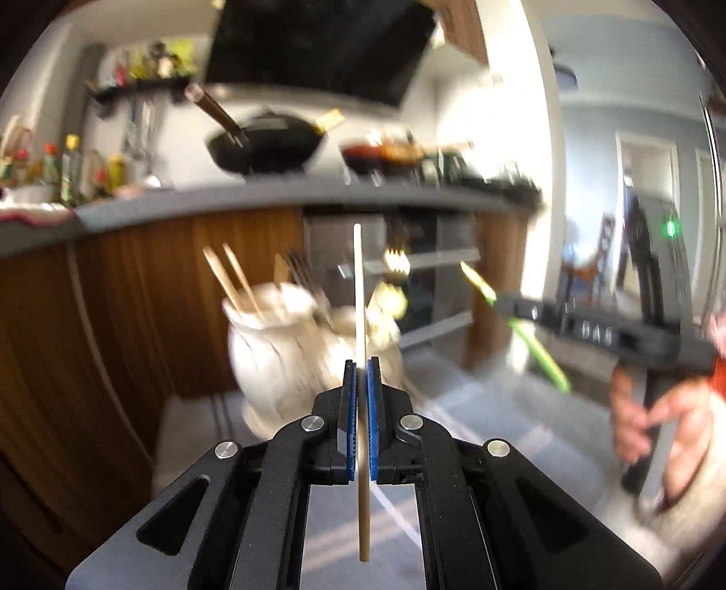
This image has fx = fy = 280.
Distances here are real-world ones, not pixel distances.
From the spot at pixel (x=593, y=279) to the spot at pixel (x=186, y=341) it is 251 cm.
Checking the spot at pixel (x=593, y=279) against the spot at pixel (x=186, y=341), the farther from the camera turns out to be the spot at pixel (x=593, y=279).
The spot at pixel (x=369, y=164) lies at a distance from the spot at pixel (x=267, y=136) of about 40 cm.
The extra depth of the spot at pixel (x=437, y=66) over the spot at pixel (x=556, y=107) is 19 cm.
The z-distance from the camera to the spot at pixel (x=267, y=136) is 56 cm.
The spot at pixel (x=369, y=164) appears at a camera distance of 87 cm.
